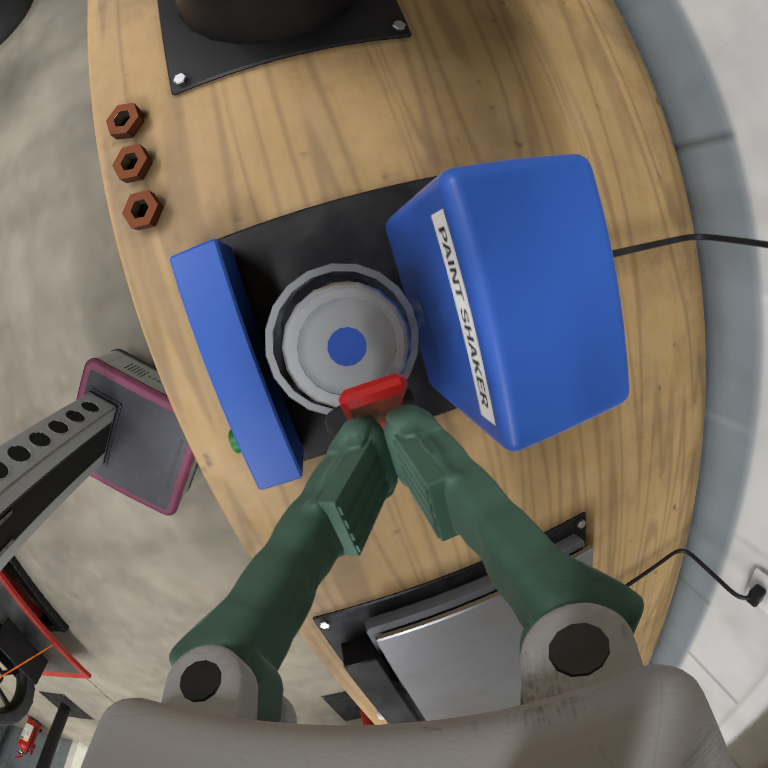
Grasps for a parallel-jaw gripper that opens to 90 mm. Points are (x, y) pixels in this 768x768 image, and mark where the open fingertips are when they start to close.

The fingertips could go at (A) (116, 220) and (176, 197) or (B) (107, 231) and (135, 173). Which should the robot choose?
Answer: A

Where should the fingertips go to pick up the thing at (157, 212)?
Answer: [[132, 241], [159, 182]]

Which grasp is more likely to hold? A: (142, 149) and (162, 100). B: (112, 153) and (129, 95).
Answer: B

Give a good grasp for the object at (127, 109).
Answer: [[107, 146], [148, 101]]

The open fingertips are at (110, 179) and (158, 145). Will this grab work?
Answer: Yes

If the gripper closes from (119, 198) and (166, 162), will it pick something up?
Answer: No

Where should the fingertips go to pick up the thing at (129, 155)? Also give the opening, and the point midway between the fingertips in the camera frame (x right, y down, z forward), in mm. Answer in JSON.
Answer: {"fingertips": [[117, 191], [153, 139]], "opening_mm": 58, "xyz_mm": [-229, -201, 264]}

